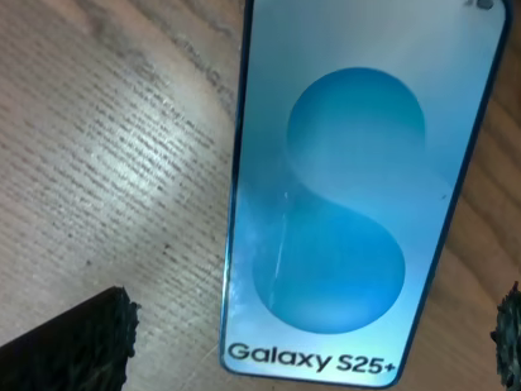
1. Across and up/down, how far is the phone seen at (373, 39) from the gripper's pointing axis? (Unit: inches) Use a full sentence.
To line the gripper up with the phone seen at (373, 39) in its own frame, it should move 0.6 inches right and 2.1 inches up.
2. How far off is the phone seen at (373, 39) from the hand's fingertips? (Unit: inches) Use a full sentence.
The phone seen at (373, 39) lies roughly 2.9 inches from the fingertips.
